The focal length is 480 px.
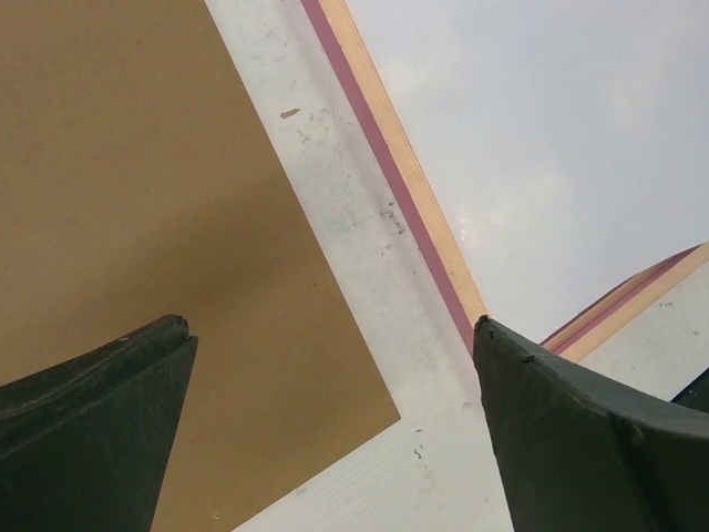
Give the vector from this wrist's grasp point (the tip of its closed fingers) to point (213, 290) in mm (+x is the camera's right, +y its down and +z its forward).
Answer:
(-74, -4, 125)

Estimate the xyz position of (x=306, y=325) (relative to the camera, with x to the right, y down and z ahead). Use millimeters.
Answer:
(-30, 36, 295)

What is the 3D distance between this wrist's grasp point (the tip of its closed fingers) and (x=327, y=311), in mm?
151

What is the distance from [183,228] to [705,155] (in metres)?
0.430

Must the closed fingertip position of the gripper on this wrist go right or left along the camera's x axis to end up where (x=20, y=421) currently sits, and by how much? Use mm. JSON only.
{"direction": "left", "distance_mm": 43}

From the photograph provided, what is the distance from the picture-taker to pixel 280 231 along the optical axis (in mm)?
287

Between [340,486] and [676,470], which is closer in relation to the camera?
[676,470]

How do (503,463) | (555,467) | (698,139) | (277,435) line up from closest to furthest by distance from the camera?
(555,467), (503,463), (277,435), (698,139)

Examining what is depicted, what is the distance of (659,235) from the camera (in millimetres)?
397

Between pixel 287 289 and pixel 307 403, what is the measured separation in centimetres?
7.3

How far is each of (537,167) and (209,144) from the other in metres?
0.231

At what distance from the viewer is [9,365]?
0.239m

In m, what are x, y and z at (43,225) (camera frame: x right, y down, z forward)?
(-0.160, -0.021, 0.243)

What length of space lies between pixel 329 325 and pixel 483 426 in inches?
5.61

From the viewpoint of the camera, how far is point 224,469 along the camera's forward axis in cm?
28.1

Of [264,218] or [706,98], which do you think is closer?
[264,218]

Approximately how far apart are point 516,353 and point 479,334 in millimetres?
35

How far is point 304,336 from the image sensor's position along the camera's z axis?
0.294 m

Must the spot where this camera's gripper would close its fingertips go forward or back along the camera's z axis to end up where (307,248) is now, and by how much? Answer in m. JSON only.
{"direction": "forward", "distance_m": 0.144}

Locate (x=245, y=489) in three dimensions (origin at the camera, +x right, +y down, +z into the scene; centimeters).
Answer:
(-6.6, 13.5, 28.6)

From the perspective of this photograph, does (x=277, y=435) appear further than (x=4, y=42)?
Yes

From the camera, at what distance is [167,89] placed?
10.29 inches

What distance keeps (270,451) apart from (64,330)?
136 millimetres

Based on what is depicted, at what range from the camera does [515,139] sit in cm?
34.5

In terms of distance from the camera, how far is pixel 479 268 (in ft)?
1.108

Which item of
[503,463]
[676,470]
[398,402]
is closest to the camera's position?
[676,470]

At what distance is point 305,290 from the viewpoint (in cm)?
29.3
